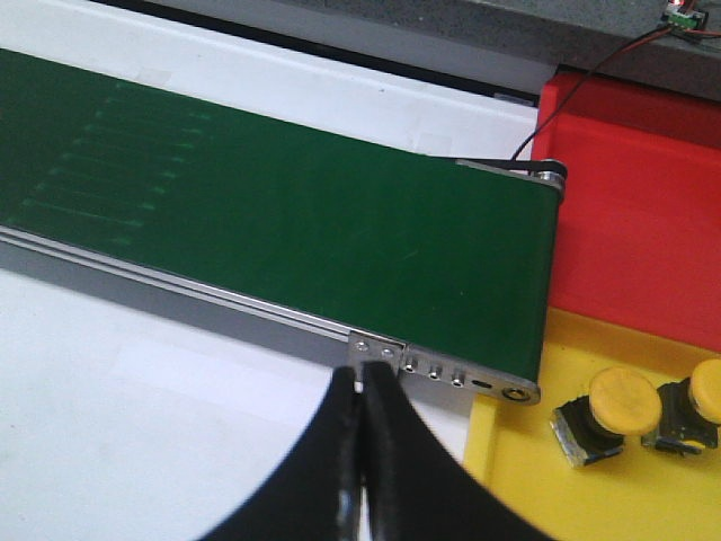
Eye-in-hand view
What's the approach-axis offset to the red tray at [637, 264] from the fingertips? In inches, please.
Around 12.4 in forward.
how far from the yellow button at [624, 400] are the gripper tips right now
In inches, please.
About 9.6 in.
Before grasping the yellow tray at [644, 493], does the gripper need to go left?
No
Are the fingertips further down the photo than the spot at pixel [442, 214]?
Yes.
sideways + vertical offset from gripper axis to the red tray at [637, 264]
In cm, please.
To line the gripper up with the red tray at [637, 264] in its own frame, it should move 21.6 cm to the right and 8.9 cm down.
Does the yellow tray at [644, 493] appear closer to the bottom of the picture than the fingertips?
Yes.
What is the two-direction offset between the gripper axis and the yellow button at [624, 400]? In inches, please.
Move 5.6 in to the right and 4.3 in down.
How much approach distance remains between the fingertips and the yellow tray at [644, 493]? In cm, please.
Around 18.1 cm to go.
